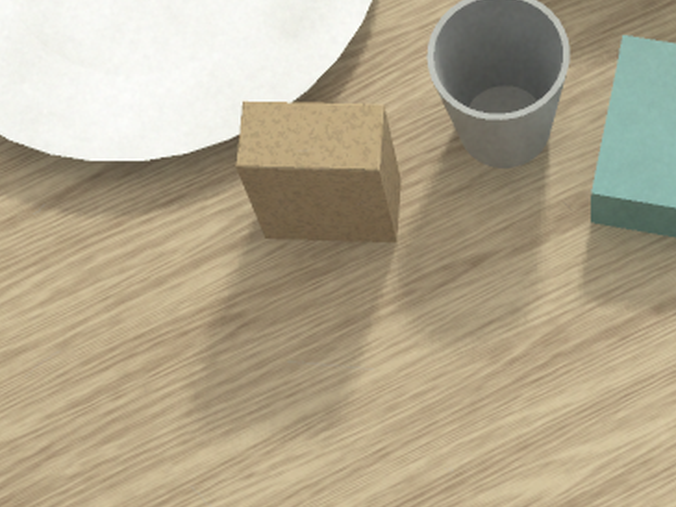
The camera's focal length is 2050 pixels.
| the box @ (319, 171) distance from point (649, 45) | 18.4 cm |
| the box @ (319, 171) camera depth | 93.7 cm |
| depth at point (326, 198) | 96.9 cm |
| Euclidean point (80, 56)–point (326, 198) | 18.0 cm |
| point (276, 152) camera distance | 94.0 cm |
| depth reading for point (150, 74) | 106.2 cm |
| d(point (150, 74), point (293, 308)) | 14.8 cm |
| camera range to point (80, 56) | 107.1 cm |
